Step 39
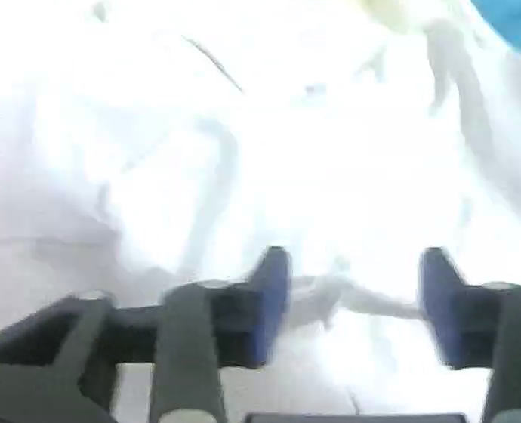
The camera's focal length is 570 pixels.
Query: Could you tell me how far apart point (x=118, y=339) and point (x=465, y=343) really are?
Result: around 2.5 inches
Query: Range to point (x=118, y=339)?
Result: around 3.8 inches
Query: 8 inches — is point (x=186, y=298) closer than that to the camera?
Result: yes
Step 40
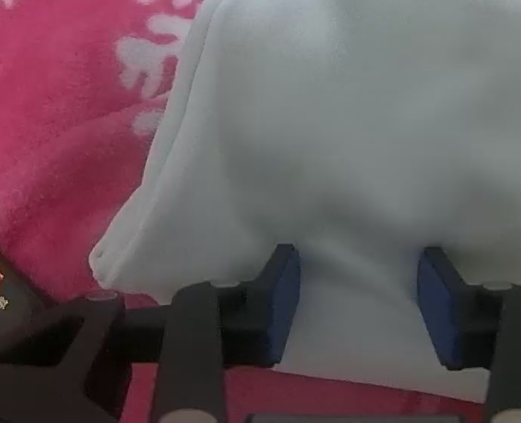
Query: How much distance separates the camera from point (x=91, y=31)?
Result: around 7.6 inches
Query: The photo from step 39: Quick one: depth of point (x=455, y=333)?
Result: around 4.0 inches
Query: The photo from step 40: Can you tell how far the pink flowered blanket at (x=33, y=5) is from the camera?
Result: around 7.8 inches
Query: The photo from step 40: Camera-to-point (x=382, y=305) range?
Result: around 5.9 inches
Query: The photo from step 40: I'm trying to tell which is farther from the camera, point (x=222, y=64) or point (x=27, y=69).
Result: point (x=27, y=69)
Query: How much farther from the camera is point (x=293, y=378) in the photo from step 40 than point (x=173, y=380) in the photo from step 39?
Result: 3.1 inches
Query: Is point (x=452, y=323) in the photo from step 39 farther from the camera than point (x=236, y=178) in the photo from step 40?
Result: no
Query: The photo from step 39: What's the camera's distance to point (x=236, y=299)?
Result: around 4.2 inches
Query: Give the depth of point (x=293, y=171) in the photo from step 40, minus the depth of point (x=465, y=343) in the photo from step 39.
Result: 2.0 inches
